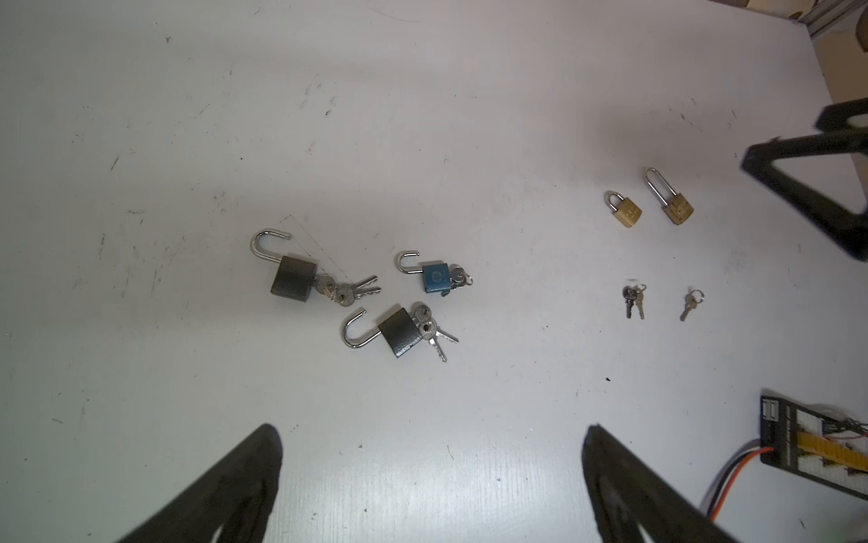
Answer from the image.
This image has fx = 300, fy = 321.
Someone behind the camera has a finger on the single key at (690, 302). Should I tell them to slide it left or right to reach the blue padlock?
Left.
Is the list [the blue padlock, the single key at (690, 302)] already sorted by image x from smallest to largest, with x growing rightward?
Yes.
